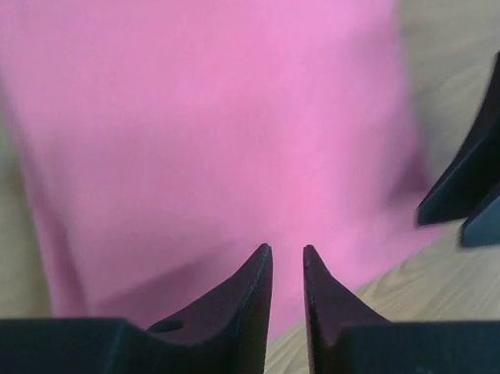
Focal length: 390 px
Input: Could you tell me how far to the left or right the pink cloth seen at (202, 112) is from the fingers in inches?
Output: left: 1.7
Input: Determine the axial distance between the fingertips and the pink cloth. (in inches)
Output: 3.1
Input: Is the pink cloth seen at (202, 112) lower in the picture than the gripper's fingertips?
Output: no
